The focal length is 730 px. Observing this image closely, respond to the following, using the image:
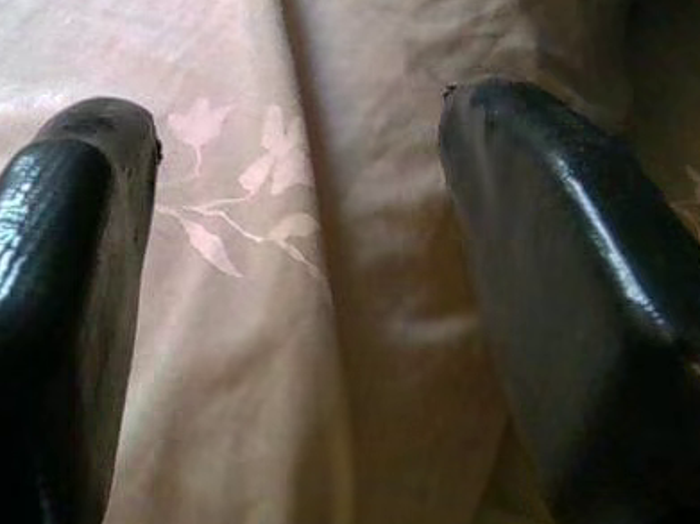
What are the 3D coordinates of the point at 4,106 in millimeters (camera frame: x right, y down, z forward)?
(-135, -61, 267)

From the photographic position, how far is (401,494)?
0.644 ft

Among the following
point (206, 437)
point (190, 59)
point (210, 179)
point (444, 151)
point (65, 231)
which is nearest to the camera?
point (65, 231)

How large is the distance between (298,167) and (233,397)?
0.073 m

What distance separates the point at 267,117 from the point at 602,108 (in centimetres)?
15.8

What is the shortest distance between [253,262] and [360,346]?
3.7 cm

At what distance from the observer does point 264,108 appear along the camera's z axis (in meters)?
0.237

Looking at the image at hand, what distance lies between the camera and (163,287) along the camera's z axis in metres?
0.203

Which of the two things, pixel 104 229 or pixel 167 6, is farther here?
pixel 167 6

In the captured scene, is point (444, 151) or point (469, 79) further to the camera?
point (469, 79)

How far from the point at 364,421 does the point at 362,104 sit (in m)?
0.109

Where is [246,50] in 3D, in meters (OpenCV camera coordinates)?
(-0.039, -0.079, 0.261)

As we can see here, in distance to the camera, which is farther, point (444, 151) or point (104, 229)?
point (444, 151)

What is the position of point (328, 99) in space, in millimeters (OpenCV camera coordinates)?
(-7, -56, 243)

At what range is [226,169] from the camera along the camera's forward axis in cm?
22.8

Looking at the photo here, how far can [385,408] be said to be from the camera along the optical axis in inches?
7.71

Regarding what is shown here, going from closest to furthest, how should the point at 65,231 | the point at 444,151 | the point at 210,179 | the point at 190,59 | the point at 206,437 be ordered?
the point at 65,231, the point at 444,151, the point at 206,437, the point at 210,179, the point at 190,59

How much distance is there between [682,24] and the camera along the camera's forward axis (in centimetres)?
43.6

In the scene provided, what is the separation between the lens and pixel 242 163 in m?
0.226

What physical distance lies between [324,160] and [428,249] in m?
0.043

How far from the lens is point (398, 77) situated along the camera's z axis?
0.252 m

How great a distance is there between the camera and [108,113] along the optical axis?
0.082m
